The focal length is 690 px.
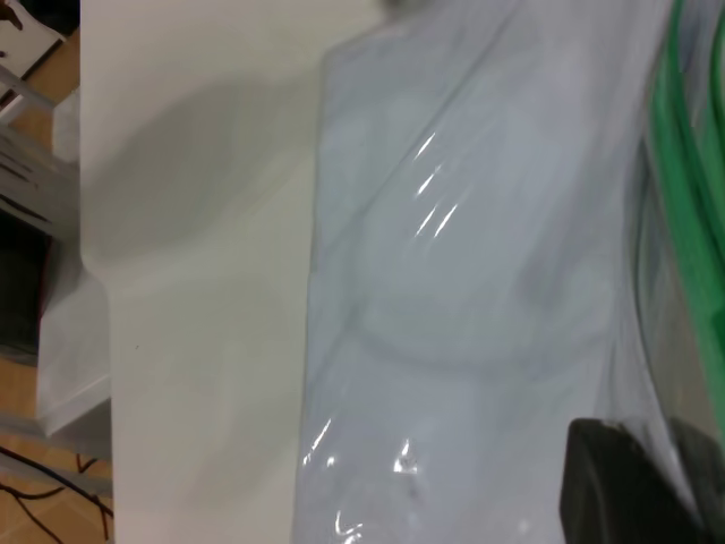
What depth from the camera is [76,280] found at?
3.799 feet

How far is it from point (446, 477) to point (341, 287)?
0.081 metres

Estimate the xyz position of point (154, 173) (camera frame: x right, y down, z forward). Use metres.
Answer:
(-0.130, -0.067, 0.447)

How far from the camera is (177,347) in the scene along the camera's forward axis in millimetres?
364

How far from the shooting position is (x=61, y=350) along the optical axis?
1103 mm

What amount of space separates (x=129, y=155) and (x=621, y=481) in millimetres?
435

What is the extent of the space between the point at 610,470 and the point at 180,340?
0.292 metres

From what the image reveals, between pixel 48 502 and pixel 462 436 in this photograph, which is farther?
pixel 48 502

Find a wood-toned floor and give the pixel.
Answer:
(57, 92)

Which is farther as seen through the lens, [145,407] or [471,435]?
[145,407]

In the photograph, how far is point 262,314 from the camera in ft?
1.104

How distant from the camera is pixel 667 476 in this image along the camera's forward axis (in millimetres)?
120

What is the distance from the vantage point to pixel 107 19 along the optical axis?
58.9 cm

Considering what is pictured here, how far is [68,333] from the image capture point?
1110 millimetres

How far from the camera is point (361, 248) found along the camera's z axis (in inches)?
9.88

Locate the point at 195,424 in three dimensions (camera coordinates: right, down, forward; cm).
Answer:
(-7.7, 7.1, 33.3)

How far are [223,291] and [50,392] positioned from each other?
2.754 feet

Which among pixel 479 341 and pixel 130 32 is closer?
pixel 479 341
